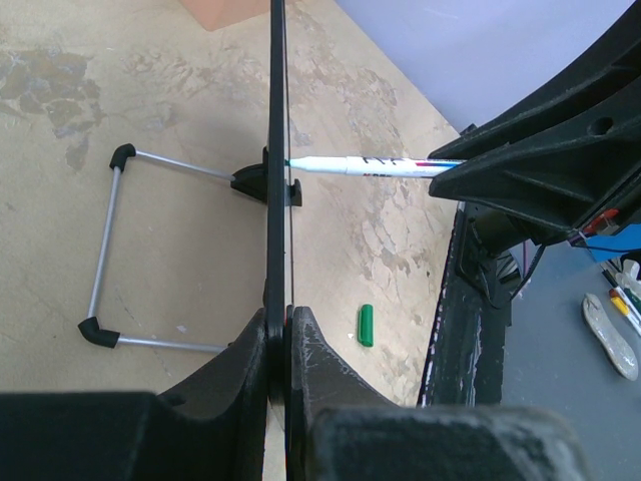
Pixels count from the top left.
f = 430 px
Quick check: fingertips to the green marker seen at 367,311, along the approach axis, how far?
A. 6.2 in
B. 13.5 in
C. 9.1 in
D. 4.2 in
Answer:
A.
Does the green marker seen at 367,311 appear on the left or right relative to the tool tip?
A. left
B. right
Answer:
B.
